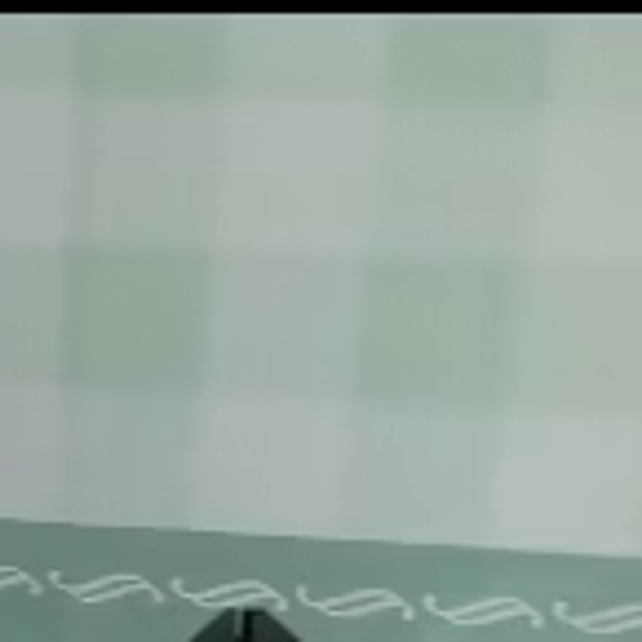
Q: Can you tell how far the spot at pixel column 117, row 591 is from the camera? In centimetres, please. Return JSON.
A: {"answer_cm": 29.5}
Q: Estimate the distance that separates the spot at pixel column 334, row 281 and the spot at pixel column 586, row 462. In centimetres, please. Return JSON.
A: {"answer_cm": 8.7}
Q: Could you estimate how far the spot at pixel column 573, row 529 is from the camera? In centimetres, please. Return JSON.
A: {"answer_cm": 28.9}
